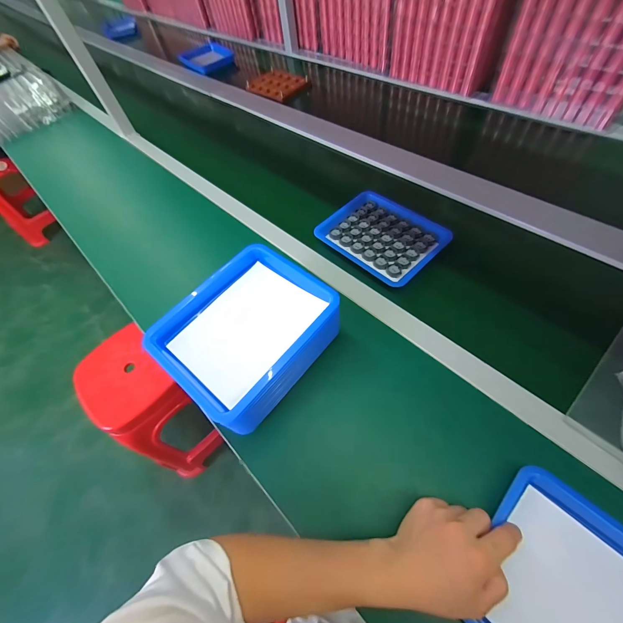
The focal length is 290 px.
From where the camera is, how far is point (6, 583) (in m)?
1.030

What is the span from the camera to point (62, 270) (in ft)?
5.345

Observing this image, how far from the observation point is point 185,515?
1011mm

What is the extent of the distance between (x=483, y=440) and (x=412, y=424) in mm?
89

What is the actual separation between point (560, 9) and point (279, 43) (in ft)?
3.355

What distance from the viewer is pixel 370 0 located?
34.37 inches

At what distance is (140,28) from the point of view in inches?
69.22

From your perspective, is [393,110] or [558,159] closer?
[558,159]

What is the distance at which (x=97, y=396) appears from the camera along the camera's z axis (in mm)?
775

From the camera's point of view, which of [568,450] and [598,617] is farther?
[568,450]

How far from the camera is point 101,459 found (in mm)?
1150

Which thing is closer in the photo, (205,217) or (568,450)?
(568,450)

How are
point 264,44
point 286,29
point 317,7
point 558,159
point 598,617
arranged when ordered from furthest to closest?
point 264,44
point 286,29
point 317,7
point 558,159
point 598,617

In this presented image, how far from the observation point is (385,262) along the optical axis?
545 mm

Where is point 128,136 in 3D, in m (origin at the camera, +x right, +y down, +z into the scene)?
(-0.572, -0.550, 0.922)

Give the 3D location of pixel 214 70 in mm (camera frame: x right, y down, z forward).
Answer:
(-390, -974, 1186)

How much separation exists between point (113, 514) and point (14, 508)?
1.326ft

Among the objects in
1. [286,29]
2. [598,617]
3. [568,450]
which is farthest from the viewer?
[286,29]

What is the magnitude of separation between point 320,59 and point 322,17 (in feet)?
0.399

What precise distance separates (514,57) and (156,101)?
179.2 cm

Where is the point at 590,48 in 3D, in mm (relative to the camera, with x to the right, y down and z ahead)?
(590, -556, 621)

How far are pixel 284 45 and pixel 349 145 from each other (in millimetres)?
444

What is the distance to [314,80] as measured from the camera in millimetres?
1219
